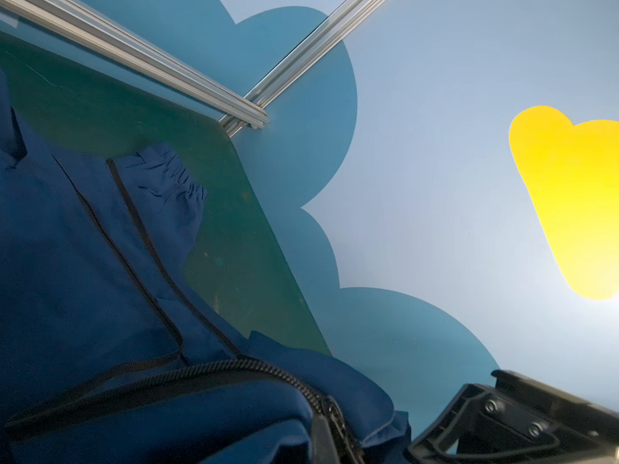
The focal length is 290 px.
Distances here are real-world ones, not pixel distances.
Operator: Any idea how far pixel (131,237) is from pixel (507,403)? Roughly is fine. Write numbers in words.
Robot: Three hundred ninety-one millimetres.
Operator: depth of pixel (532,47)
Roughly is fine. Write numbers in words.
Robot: Five hundred thirty-three millimetres.
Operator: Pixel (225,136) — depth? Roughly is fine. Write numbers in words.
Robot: Six hundred ninety-eight millimetres.
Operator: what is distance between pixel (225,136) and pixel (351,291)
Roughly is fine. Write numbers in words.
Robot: Four hundred fifty-six millimetres.
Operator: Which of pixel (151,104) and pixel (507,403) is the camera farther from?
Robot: Pixel (151,104).
